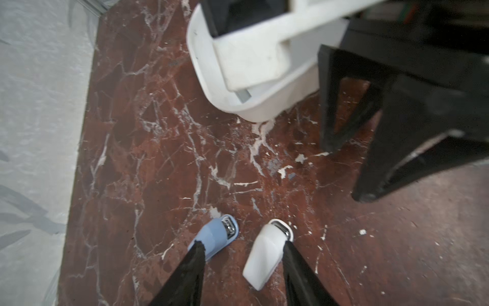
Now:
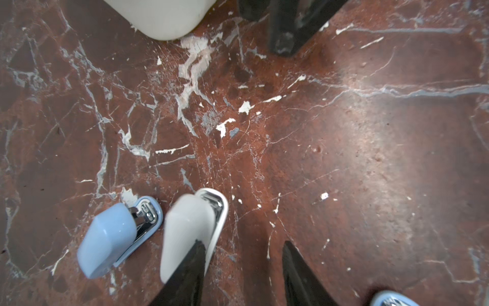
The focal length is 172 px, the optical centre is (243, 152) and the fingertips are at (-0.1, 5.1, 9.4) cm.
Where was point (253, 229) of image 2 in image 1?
[304, 249]
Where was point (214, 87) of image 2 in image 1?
[277, 142]
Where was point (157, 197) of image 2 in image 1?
[234, 216]
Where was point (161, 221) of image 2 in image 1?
[237, 234]
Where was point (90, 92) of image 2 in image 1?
[191, 139]
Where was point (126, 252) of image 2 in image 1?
[215, 252]
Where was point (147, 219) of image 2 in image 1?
[228, 231]
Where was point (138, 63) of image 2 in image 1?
[224, 121]
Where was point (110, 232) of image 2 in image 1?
[215, 237]
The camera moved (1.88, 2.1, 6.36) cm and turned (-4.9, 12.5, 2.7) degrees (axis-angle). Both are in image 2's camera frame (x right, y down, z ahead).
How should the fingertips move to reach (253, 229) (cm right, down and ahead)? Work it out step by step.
In image 1: (304, 249)
Lens distortion: small, but non-square pixels can throw off triangulation
Estimated depth: about 12.4 cm
Right of the camera: about 0.7 cm
Down from the camera: about 5.2 cm
Offset = (right, down, depth) - fingertips = (0.7, 5.2, 12.4) - (-0.1, 5.1, 9.4) = (0.8, 0.1, 3.0) cm
Between the fingers? no
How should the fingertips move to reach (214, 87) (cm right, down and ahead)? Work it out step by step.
In image 1: (277, 142)
Lens distortion: small, but non-square pixels can throw off triangulation
Estimated depth: about 14.4 cm
Right of the camera: about -2.5 cm
Down from the camera: about -5.1 cm
Offset = (right, down, depth) - fingertips = (-2.5, -5.1, 14.4) - (-0.1, 5.1, 9.4) = (-2.4, -10.2, 5.0) cm
Between the fingers? no
